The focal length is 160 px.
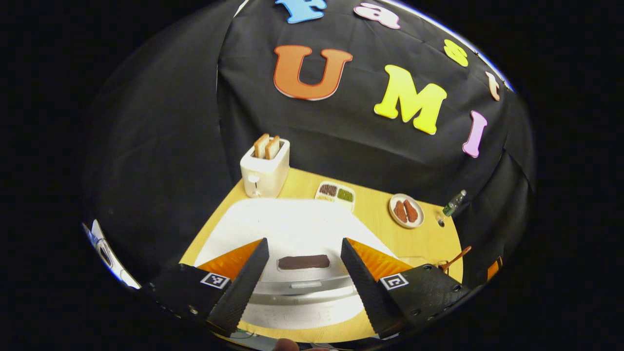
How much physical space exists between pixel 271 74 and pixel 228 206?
603mm

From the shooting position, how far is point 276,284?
116mm

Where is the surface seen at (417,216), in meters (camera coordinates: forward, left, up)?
(0.533, -0.459, -0.191)

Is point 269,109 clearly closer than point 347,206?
No

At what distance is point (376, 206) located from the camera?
0.569 metres

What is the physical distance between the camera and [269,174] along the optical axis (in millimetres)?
421

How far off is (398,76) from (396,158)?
0.435 m

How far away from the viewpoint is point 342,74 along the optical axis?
1.575 feet

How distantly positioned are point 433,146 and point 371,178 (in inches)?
14.94

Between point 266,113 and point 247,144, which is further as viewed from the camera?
point 247,144

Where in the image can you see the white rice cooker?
[292,224]

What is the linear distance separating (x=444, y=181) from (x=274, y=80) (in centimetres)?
102.8

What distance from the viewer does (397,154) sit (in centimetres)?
64.3

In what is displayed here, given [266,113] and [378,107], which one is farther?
[266,113]

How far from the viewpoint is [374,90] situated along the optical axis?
19.79 inches

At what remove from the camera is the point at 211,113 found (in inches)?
20.86

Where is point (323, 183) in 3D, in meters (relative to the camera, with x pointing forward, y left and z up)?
(0.626, -0.052, -0.025)

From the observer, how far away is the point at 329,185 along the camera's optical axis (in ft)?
2.040
